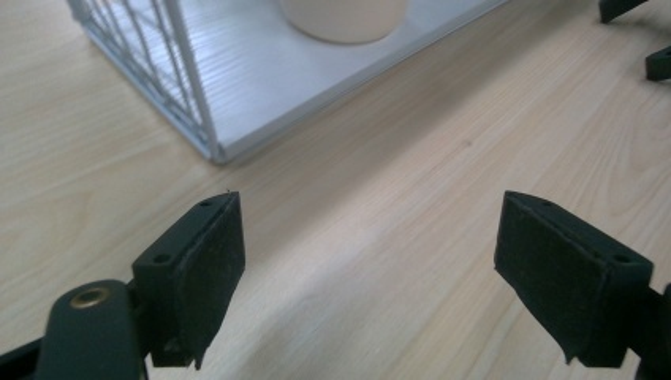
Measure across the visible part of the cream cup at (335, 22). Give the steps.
Actual size ≈ 7.5 cm
Endpoints: (290, 22), (401, 22)
Size in pixels = 401 - 290 = 111 px
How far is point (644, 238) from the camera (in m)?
0.17
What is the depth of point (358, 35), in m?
0.22
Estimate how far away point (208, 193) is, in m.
0.16
